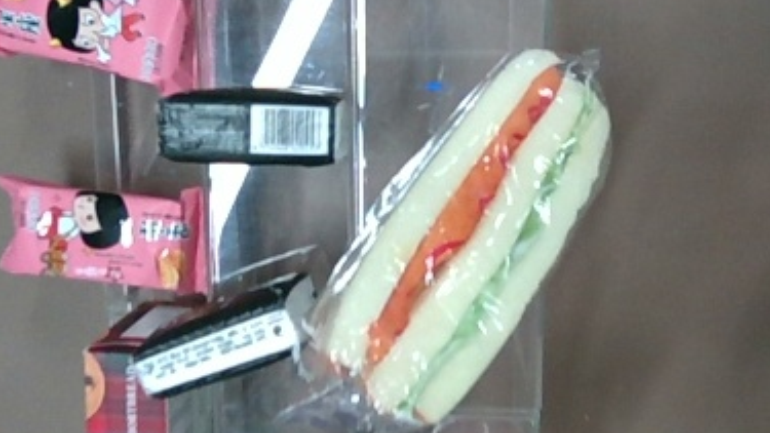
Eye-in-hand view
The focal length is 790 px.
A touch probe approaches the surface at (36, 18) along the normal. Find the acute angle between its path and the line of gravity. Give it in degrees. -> 2
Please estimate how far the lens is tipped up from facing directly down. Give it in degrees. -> 12
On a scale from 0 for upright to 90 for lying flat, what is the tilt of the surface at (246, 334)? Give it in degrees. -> 86
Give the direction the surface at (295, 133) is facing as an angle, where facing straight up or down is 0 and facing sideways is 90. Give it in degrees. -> 2
